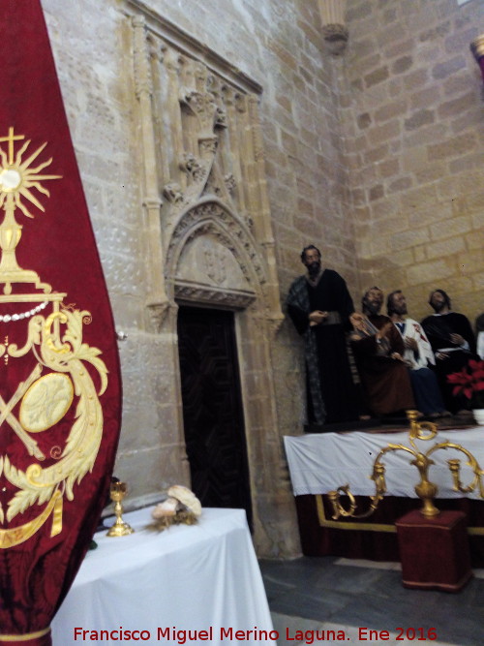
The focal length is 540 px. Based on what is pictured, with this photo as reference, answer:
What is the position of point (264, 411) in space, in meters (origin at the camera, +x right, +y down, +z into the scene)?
(0.20, 0.77, 4.69)

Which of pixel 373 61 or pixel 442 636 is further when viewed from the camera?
pixel 373 61

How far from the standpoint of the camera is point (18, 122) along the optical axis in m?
1.42

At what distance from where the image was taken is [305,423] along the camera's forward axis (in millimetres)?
5109

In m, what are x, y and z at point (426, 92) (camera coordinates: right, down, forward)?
(2.32, -2.89, 6.76)

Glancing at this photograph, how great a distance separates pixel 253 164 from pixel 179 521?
3706mm

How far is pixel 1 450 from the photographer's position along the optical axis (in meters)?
1.28

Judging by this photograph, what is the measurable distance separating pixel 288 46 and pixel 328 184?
5.38 feet

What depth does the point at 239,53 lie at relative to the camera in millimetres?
5379

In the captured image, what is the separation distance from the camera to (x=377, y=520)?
13.5ft

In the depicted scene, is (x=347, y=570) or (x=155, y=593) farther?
(x=347, y=570)

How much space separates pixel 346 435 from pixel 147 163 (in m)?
2.57

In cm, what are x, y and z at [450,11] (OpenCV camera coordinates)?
(256, -383, 662)

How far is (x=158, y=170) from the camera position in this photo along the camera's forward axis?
4.04m

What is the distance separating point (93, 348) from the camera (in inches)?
54.2

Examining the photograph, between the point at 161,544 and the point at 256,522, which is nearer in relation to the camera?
the point at 161,544

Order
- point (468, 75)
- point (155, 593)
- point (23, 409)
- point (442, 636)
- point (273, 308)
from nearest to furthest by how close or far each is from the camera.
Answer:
point (23, 409) < point (155, 593) < point (442, 636) < point (273, 308) < point (468, 75)

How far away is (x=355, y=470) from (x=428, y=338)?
6.65 ft

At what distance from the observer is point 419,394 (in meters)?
5.04

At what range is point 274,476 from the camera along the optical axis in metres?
4.59

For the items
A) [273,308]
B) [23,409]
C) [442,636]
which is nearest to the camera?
[23,409]

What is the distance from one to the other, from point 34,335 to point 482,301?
230 inches

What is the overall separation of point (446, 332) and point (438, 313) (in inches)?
12.3
